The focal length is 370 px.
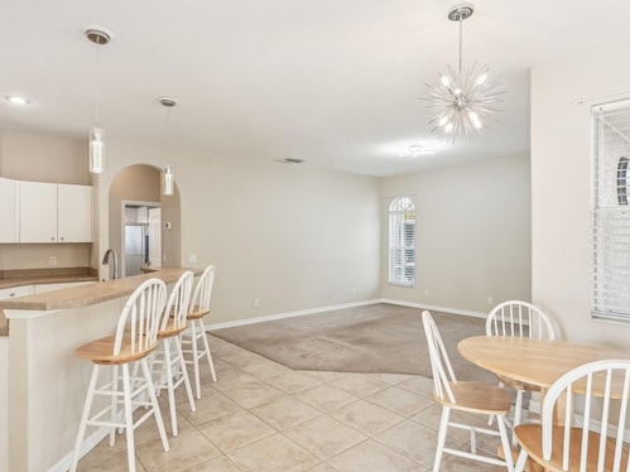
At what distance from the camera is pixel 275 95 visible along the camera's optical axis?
3497mm

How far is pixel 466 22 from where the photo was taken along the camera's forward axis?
2.43 m

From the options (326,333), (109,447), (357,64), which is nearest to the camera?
(109,447)

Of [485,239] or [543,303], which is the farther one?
[485,239]

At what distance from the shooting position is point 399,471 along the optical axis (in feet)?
7.61

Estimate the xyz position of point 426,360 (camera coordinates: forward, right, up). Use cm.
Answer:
(441, 127, -144)

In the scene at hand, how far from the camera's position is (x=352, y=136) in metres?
5.06

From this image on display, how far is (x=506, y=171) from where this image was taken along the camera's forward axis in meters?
6.50

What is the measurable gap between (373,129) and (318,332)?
3.01 meters

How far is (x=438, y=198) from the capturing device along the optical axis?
7.41m

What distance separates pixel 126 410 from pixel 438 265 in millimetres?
6455

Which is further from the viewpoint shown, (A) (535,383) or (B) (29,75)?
(B) (29,75)

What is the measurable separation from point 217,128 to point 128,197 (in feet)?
8.45

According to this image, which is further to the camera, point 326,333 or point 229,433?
point 326,333

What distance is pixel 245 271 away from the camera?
5.99 metres

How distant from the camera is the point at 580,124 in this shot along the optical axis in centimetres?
293

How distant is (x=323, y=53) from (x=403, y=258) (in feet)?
19.7

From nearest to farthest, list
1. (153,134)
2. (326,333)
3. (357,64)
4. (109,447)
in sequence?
(109,447), (357,64), (153,134), (326,333)

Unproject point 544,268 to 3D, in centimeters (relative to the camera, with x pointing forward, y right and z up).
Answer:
(309, 180, -25)

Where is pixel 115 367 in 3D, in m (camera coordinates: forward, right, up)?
(2.43, -1.38, -0.91)

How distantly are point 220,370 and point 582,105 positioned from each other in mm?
3981

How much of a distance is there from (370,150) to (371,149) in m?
0.08

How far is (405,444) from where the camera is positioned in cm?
262
